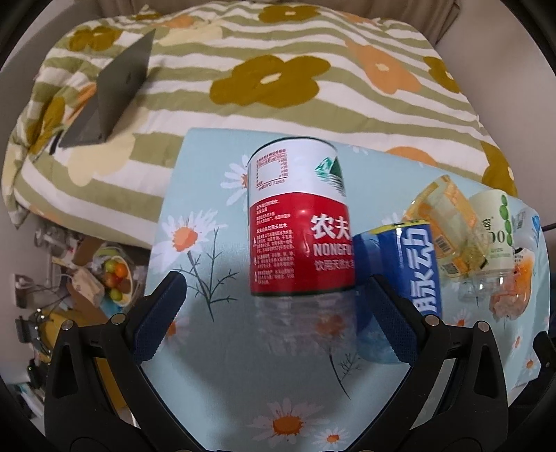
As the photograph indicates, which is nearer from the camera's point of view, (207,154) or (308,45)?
(207,154)

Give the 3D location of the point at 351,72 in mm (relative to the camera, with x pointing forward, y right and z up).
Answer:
(457, 198, 372)

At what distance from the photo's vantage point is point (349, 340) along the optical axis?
0.463ft

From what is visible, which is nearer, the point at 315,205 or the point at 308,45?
the point at 315,205

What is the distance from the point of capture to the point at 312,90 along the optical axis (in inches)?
16.96

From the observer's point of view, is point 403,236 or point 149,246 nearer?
point 403,236

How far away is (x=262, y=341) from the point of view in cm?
13.9

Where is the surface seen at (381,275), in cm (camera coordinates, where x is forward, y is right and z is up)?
(9.9, 5.4, -3.2)

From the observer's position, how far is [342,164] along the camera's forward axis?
189 millimetres

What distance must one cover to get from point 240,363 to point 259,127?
0.395 m

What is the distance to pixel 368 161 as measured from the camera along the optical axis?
19.3 cm

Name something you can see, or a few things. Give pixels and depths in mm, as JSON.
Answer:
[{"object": "red-and-white Nongfu cup", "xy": [301, 222], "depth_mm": 107}, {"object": "blue cup", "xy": [400, 278], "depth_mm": 101}, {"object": "fruit bowl", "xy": [116, 278], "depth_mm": 633}, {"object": "grey laptop", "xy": [111, 94], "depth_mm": 330}]

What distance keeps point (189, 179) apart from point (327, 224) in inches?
4.93

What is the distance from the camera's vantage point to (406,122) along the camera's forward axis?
42.9 cm

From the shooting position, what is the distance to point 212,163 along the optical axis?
180 mm

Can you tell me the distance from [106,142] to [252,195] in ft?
1.722

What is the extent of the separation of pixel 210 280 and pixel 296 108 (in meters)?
0.392

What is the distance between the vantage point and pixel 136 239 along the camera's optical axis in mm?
479
